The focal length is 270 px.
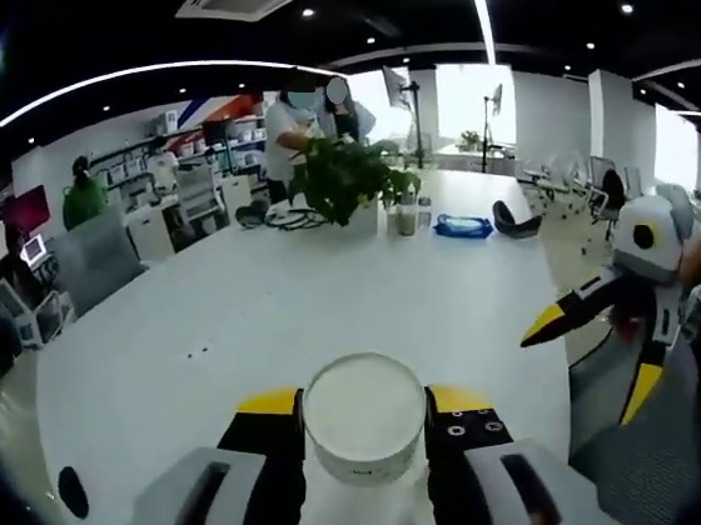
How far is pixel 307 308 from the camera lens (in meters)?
0.519

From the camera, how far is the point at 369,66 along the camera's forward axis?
466.6 cm

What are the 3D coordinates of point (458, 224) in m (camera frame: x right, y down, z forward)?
(0.329, -0.117, 0.755)

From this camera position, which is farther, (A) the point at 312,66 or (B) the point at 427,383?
(A) the point at 312,66

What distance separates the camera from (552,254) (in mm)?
2052

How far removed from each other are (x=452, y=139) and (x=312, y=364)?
5.580 meters

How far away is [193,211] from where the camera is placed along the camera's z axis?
2499 mm

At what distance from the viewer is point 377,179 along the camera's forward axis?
71.0 cm

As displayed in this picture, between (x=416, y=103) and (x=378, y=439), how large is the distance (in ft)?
8.118

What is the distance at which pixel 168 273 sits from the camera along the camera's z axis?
2.425ft

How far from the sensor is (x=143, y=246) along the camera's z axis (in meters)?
2.026

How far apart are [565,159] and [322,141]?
4.510 meters

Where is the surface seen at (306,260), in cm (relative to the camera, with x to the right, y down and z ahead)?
(-12.0, -0.5, 71.0)

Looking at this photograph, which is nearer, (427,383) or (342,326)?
(427,383)

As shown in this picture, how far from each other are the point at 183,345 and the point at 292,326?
0.236 meters

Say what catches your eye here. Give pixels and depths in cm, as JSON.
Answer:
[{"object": "white paper cup", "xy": [364, 415], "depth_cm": 9.0}, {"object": "white worktop", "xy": [329, 303], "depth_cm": 52.7}]

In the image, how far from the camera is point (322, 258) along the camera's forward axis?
71.2 cm
